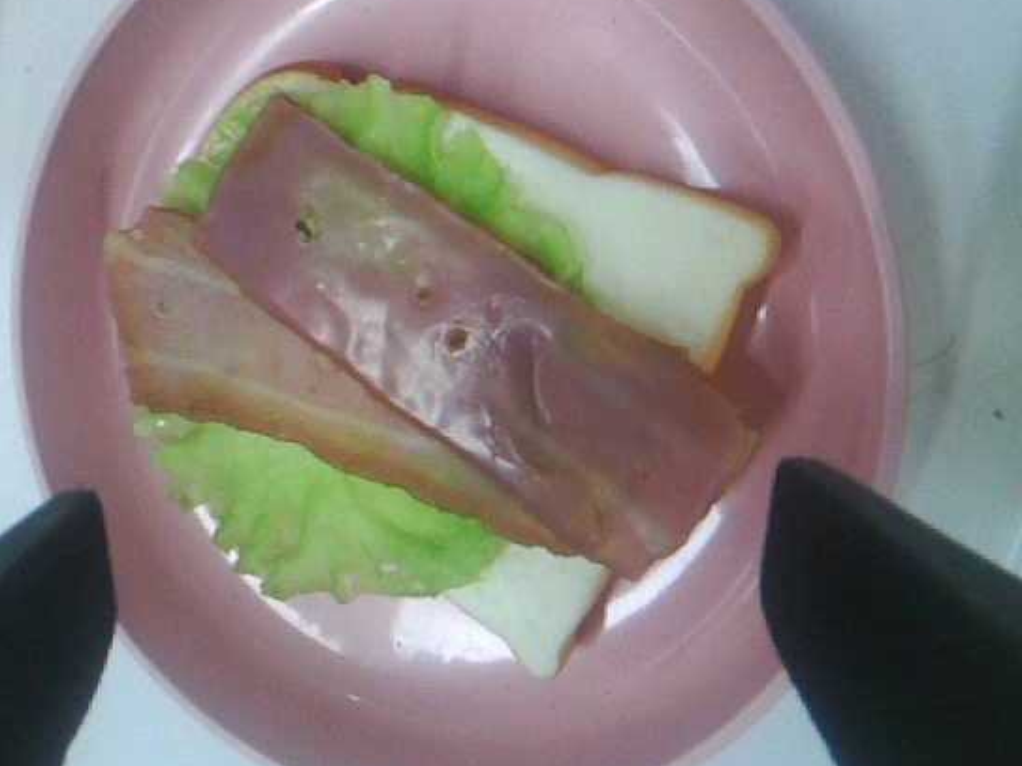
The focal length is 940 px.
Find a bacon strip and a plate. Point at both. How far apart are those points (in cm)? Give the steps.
Bacon strip: pixel (605, 435), depth: about 18.2 cm
Plate: pixel (552, 4), depth: about 20.6 cm
Difference across the image: about 9.1 cm
Depth difference = 20.6 - 18.2 = 2.4 cm
Straight-line distance = sqrt(difference across the image^2 + depth difference^2) = sqrt(9.1^2 + 2.4^2) = 9.4 cm
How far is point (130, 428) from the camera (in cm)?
24.5
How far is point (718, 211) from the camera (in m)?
0.182
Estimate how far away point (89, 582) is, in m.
0.113
